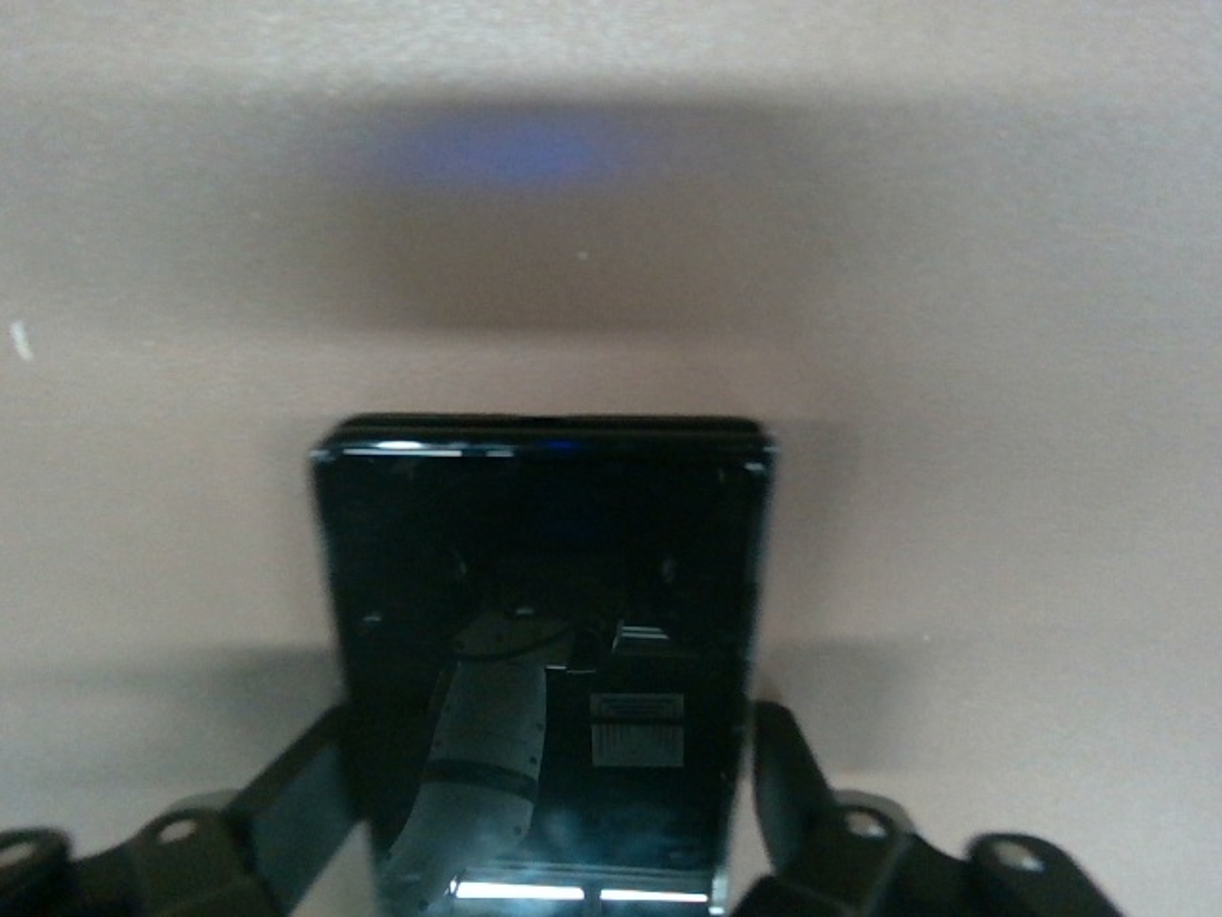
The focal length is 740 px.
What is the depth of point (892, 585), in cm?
14.0
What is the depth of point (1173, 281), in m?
0.12
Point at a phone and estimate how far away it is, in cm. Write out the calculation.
Pixel: (545, 577)
Edge pixels: (342, 665), (749, 665)
Apparent size = 749 - 342 = 407 px
Real size ≈ 7.0 cm
Depth = focal length × real size / apparent size = 740 × 7.0 / 407 = 12.7 cm
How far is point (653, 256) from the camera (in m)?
0.11
